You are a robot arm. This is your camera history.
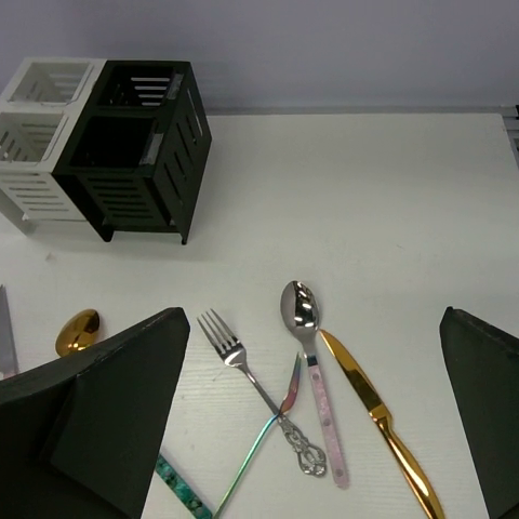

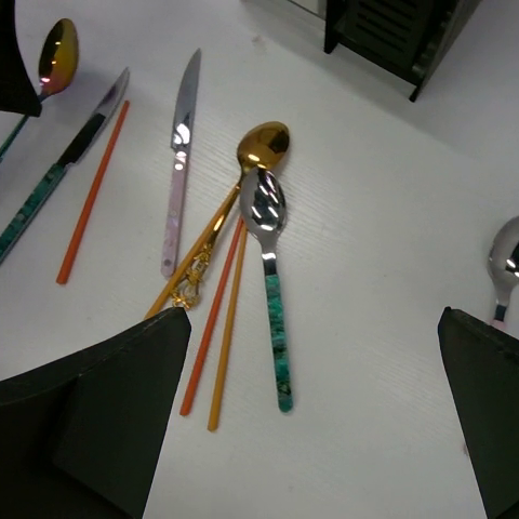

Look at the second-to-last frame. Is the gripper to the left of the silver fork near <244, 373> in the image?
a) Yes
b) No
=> b) No
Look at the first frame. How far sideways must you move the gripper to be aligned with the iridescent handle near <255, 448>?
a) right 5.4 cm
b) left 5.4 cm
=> b) left 5.4 cm
